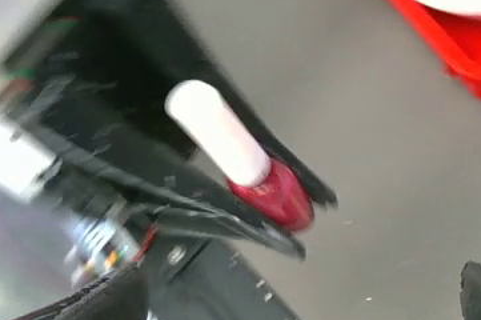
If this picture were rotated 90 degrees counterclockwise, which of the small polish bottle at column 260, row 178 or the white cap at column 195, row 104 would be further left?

the white cap

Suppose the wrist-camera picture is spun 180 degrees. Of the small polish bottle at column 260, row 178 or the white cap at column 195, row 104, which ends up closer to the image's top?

the small polish bottle

